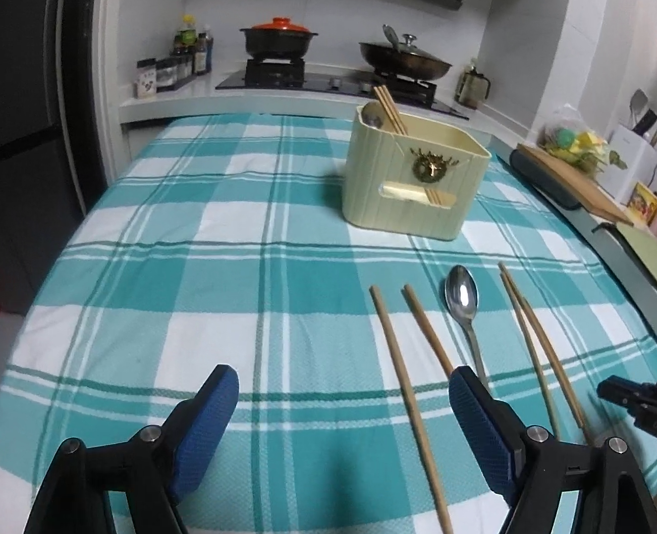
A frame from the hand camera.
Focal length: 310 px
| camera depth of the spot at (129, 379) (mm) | 194 |
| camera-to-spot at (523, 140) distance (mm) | 860 |
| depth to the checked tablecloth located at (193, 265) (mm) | 294 |
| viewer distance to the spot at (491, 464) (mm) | 66 |
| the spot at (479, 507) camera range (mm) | 150 |
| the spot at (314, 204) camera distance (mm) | 407 |
